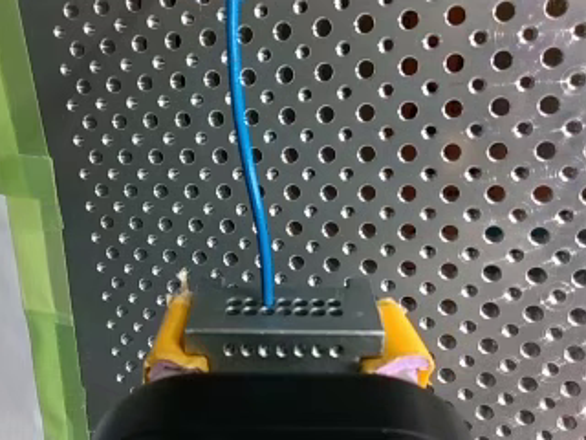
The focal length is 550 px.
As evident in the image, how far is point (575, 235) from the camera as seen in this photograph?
10.27 inches

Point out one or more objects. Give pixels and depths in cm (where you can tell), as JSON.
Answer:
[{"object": "connector", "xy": [284, 336], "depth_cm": 10.7}, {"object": "blue cable", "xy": [248, 138]}, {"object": "green tape", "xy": [24, 228], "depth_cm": 35.8}]

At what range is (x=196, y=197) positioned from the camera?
1.028ft

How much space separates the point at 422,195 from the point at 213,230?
0.119m

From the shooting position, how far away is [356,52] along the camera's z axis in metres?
0.266

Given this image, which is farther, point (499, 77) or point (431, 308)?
point (431, 308)

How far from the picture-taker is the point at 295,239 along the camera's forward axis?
0.303m

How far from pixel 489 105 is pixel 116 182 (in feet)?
0.685

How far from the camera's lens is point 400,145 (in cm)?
27.2

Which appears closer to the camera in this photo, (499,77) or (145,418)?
(145,418)

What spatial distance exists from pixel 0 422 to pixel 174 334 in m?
0.403

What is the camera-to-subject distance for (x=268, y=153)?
0.961 feet

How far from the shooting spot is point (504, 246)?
0.890 feet

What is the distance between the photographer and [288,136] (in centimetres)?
28.7

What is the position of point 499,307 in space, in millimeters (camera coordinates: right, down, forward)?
(104, 44, 281)

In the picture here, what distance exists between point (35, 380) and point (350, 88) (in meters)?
0.309

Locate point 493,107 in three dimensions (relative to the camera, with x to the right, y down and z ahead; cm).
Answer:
(9.1, -5.1, 25.7)

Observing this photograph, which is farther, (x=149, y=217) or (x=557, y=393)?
(x=149, y=217)
